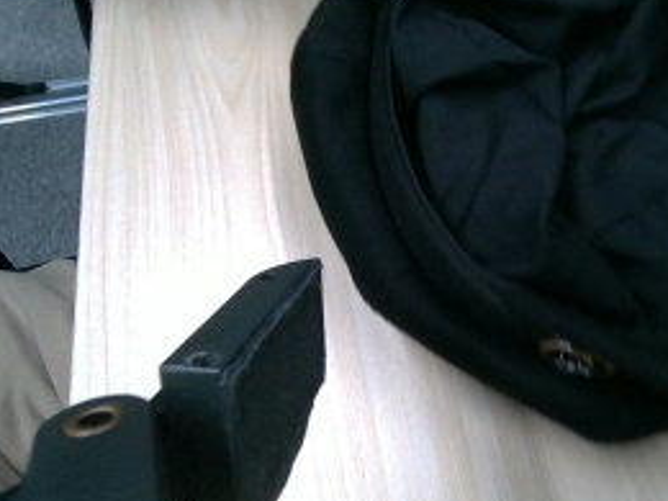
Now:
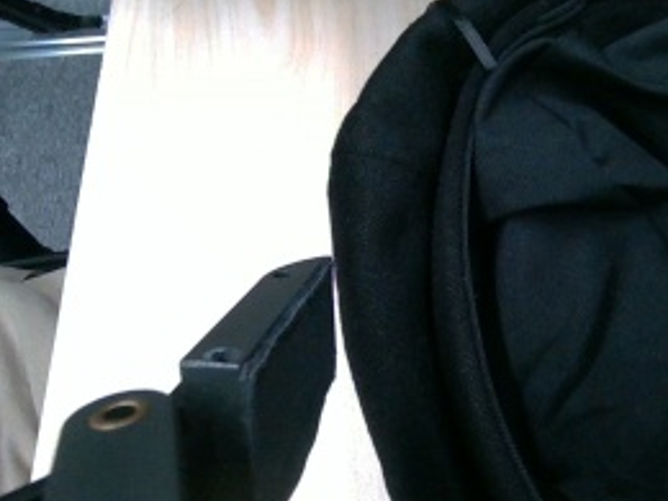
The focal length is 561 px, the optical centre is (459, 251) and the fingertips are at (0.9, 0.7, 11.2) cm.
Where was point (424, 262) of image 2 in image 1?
[365, 124]
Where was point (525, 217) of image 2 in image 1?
[434, 92]
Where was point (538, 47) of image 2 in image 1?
out of view
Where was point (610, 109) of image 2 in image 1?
[486, 17]
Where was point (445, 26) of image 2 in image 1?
out of view
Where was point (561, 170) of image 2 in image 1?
[454, 54]
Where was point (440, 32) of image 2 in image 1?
out of view
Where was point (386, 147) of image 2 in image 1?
[330, 50]
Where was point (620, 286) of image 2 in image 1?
[503, 127]
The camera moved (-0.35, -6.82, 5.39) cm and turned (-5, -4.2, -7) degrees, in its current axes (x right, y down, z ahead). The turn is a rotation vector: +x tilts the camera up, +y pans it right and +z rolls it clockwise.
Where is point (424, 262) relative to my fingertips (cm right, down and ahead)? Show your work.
Match in image 1: (365, 124)
Lens distortion: small
With the camera's turn undone = (365, 124) rotated by (5, 4.2, 7) degrees = (424, 65)
Disparity in y = 65 - 262 = -197 px
Pixels from centre = 65 - 251 = -186 px
Depth = (focal length * move down - pixels from centre * move ahead) / disparity = (561 * (-6.82) - (-186) * 5.39) / (-197) = (-3826.02 - (-1002.54)) / (-197) = -2823.48 / (-197) = 14.3 cm
Right of the camera = (x - centre x) * depth / focal length = (424 - 459) * 14.3 / 561 = -0.9 cm
Down from the camera = (y - centre y) * depth / focal length = (262 - 251) * 14.3 / 561 = 0.3 cm
From the fingertips = (right, down, depth) - fingertips = (-0.9, 0.3, 14.3) - (0.9, 0.7, 11.2) = (-1.8, -0.4, 3.1) cm
Would closing now pinch that exact spot? no
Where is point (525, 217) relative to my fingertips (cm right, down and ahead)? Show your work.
Match in image 1: (434, 92)
Lens distortion: small
With the camera's turn undone = (434, 92) rotated by (5, 4.2, 7) degrees = (498, 38)
Disparity in y = 38 - 217 = -179 px
Pixels from centre = 38 - 251 = -213 px
Depth = (focal length * move down - pixels from centre * move ahead) / disparity = (561 * (-6.82) - (-213) * 5.39) / (-179) = (-3826.02 - (-1148.07)) / (-179) = -2677.95 / (-179) = 15.0 cm
Right of the camera = (x - centre x) * depth / focal length = (525 - 459) * 15.0 / 561 = 1.8 cm
Down from the camera = (y - centre y) * depth / focal length = (217 - 251) * 15.0 / 561 = -0.9 cm
From the fingertips = (right, down, depth) - fingertips = (1.8, -0.9, 15.0) - (0.9, 0.7, 11.2) = (0.9, -1.6, 3.8) cm
Would closing now pinch that exact spot? no
